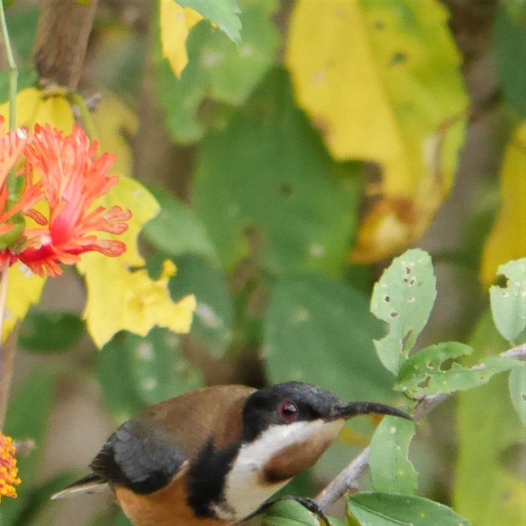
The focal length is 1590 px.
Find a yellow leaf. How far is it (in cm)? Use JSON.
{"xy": [130, 279], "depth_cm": 42.5}
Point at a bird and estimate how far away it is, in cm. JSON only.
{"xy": [215, 461], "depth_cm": 49.8}
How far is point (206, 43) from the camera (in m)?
0.530
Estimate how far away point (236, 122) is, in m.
0.575
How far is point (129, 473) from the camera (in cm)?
52.3
